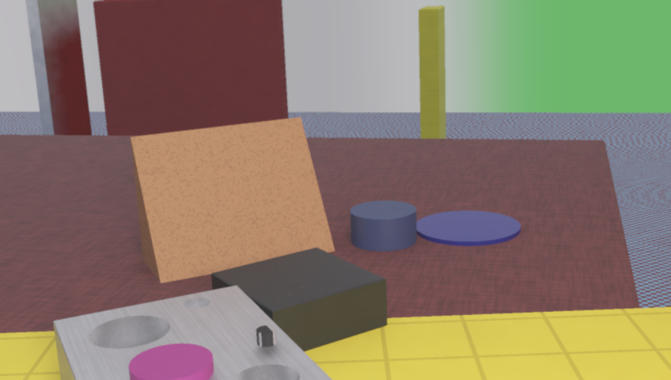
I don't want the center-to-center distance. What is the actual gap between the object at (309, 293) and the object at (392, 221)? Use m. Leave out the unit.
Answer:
0.10
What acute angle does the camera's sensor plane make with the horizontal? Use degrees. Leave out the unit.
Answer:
75
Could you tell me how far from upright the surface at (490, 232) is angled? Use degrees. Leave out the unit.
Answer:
90
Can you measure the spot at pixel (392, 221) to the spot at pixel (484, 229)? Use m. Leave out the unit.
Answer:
0.09
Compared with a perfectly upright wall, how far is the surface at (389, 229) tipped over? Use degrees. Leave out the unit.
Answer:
0
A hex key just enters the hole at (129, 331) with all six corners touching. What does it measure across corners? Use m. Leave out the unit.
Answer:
0.05
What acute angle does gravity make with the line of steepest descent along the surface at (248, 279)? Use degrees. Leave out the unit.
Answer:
90
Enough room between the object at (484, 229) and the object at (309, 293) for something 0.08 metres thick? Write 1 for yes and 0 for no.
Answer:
1
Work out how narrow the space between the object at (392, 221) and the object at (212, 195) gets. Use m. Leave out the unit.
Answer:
0.02
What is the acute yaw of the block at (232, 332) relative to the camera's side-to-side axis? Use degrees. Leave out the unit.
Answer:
65
